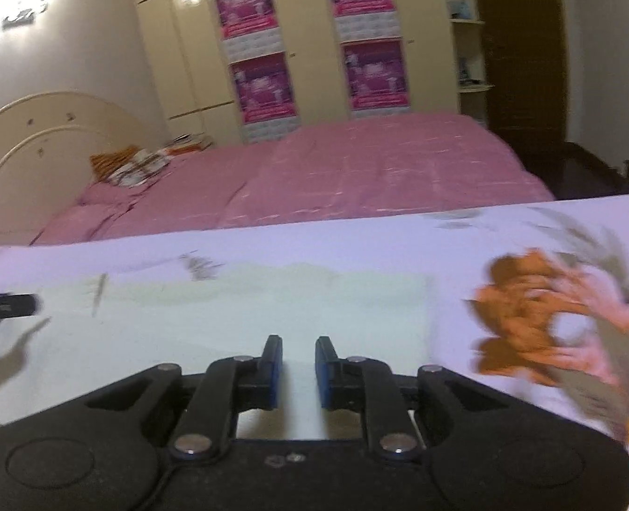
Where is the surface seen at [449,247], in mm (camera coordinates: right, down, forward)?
(103, -7, 254)

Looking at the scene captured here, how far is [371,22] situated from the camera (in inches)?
73.22

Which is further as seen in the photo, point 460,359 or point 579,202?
point 579,202

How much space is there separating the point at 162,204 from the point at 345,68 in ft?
4.980

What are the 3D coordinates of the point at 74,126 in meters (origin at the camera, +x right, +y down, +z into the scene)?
(-1.255, -0.694, 1.427)

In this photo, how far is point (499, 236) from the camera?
0.822 feet

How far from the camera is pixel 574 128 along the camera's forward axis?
2.392 meters

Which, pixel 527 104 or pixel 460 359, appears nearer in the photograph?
pixel 460 359

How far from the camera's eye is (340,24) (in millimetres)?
1889

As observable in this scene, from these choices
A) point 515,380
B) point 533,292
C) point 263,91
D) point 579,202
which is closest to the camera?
point 515,380

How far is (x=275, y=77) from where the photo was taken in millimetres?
2136

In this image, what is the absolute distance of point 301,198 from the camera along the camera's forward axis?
3.317 ft

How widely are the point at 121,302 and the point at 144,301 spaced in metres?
0.026

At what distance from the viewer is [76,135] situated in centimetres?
144.6

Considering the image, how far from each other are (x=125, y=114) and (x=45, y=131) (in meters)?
0.689

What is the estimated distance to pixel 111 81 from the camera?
1.715 m

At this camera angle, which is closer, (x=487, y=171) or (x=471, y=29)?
(x=487, y=171)

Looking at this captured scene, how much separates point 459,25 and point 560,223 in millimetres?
2618

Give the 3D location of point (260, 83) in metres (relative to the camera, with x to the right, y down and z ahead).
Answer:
(-0.360, -1.183, 2.167)

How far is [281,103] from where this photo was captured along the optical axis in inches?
88.11

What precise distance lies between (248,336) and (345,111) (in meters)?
2.297

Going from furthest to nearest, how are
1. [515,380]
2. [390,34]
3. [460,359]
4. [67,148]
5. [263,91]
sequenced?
[263,91] > [390,34] > [67,148] > [460,359] > [515,380]

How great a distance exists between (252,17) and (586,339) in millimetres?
2455
